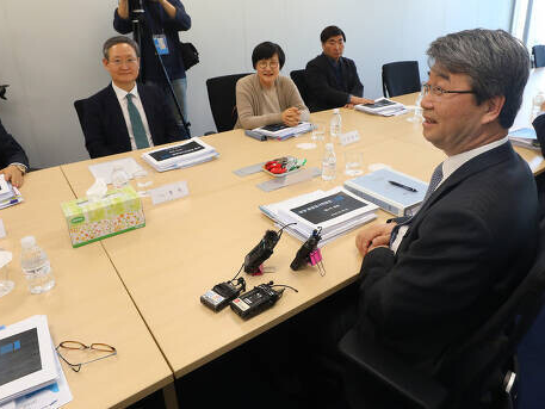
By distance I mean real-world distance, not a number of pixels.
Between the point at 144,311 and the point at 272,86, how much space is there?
95.6 inches

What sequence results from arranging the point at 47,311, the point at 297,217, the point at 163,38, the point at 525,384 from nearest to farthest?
the point at 47,311, the point at 297,217, the point at 525,384, the point at 163,38

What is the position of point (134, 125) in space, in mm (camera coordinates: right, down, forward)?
(-941, -536, 2728)

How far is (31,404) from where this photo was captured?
2.83ft

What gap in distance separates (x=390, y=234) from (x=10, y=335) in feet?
3.83

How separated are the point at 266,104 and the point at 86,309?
2345 millimetres

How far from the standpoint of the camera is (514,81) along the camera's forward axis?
1.09m

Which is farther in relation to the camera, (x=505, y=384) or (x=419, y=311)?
(x=505, y=384)

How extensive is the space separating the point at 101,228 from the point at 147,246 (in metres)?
0.20

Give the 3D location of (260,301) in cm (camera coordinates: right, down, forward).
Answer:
(-3, 27, 114)

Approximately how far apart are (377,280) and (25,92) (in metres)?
3.69

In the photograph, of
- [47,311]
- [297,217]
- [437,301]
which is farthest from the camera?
[297,217]

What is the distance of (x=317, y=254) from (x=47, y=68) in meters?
3.48

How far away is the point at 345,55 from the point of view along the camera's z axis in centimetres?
558

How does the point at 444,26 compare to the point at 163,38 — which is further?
the point at 444,26

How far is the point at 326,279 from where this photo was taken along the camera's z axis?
1272mm

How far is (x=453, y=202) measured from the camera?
99 cm

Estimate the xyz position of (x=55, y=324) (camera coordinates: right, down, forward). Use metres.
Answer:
(-0.59, 0.33, 1.09)

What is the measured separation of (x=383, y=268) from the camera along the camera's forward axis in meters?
1.20

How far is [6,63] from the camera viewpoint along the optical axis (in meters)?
3.42

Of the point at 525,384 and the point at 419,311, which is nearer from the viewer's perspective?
the point at 419,311

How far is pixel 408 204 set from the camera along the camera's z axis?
5.35 ft

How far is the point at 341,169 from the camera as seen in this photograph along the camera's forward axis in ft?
6.93
